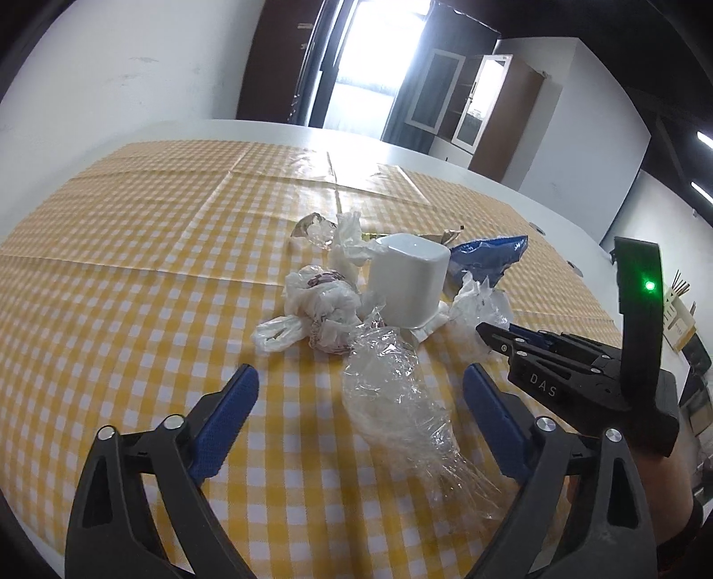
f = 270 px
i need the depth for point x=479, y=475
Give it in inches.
approx. 5.9 inches
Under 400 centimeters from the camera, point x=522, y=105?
yes
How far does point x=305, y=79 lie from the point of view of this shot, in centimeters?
approx. 206.7 centimeters
